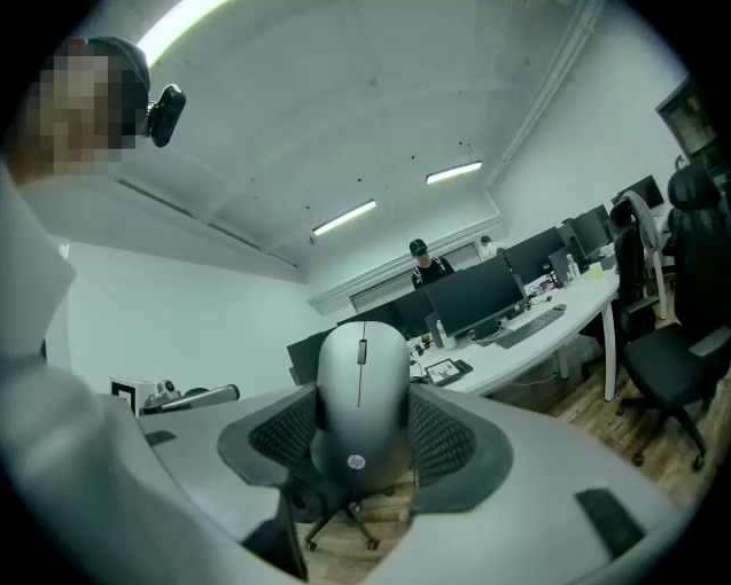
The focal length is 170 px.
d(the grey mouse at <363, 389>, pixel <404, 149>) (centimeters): 357
